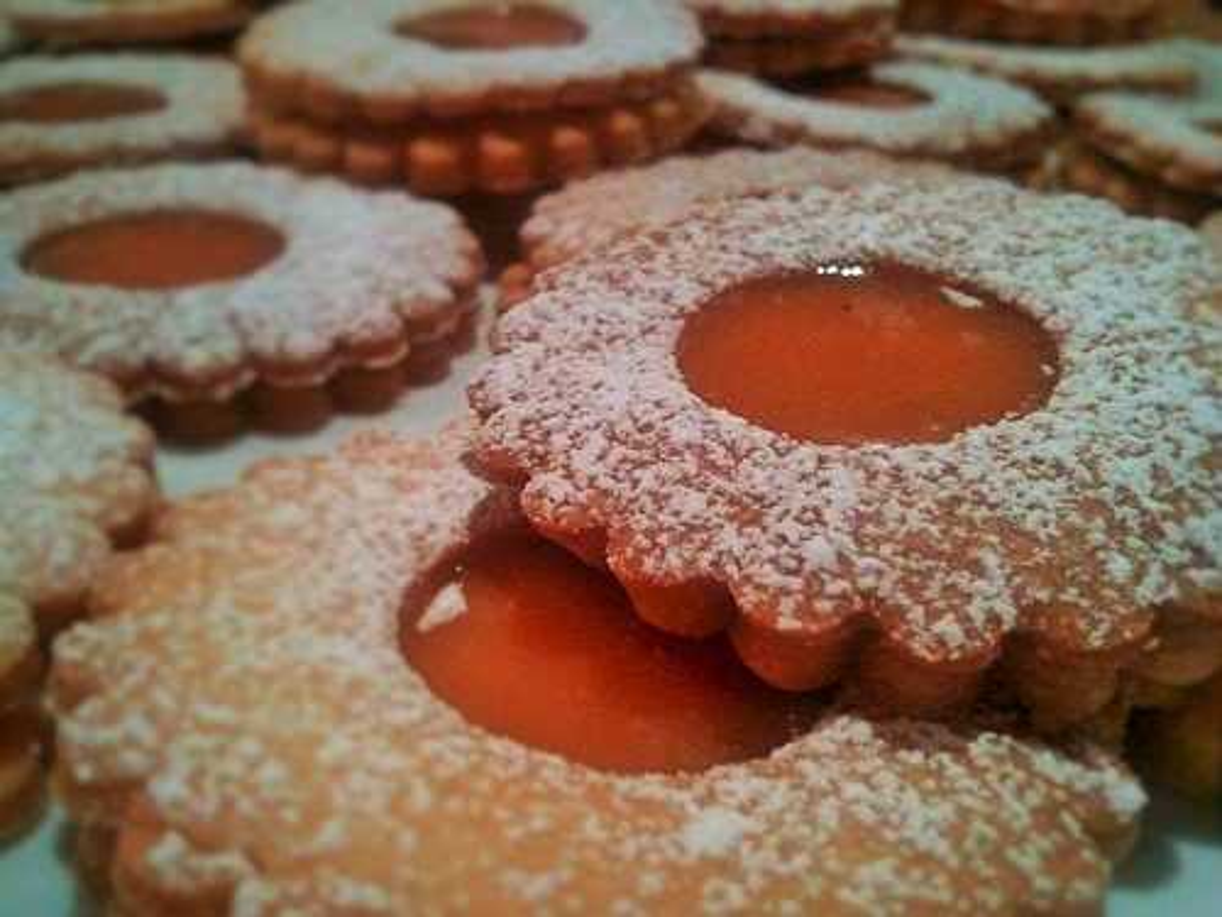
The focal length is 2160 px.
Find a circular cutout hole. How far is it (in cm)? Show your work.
Pixel: (587, 666)
Edge pixels: (411, 602), (788, 739)
Size in pixels = sqrt((788 - 411)^2 + (739 - 602)^2) = 401 px
True size ≈ 2.6 cm
Distance = focal length * true size / size in pixels = 2160 * 2.6 / 401 = 14.0 cm
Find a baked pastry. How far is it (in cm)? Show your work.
Pixel: (683, 196)
Edge pixels: (521, 235), (951, 172)
Size in pixels = sqrt((951 - 521)^2 + (235 - 172)^2) = 435 px
True size ≈ 3.9 cm
Distance = focal length * true size / size in pixels = 2160 * 3.9 / 435 = 19.4 cm
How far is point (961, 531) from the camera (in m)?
0.136
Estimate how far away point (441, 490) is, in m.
0.154
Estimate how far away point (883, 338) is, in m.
0.154
